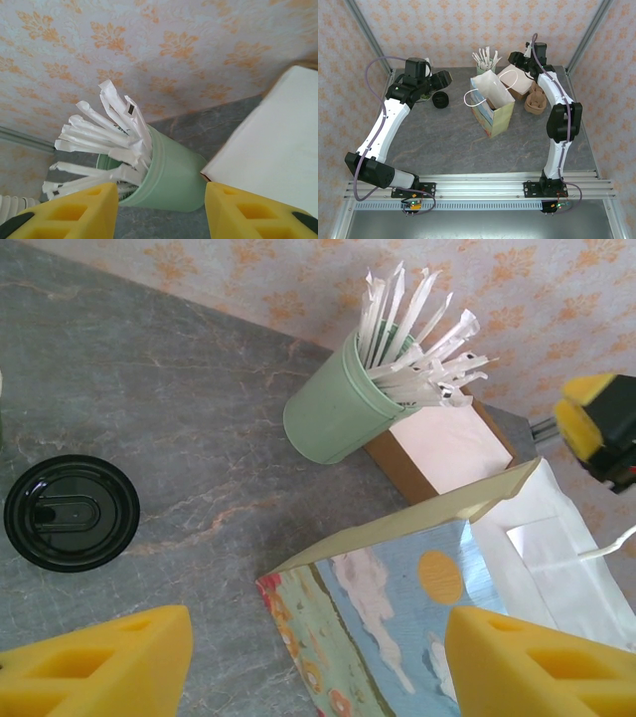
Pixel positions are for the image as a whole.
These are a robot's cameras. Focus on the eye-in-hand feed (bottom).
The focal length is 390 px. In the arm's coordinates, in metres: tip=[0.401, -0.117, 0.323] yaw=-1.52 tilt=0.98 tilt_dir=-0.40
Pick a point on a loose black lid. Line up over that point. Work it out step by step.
Loose black lid: at (70, 513)
Where the gripper would land: (129, 638)
Offset right in the picture: about -0.064 m
Offset up in the picture: about 0.090 m
Picture right, in the arm's axes = (cos(yaw), sin(yaw)) = (cos(-1.52), sin(-1.52)) = (0.051, -0.999)
Picture up, in the arm's axes = (-sin(yaw), cos(yaw)) = (0.999, 0.051)
Move = offset right * picture right + offset up * picture up = -0.064 * (0.051, -0.999) + 0.090 * (0.999, 0.051) = (0.087, 0.069) m
New position = tip + move = (0.401, -0.117) + (0.087, 0.069) = (0.488, -0.048) m
Distance to move = sqrt(0.087^2 + 0.069^2) = 0.111 m
Already lined up (within 0.02 m)? 0.111 >= 0.02, so no
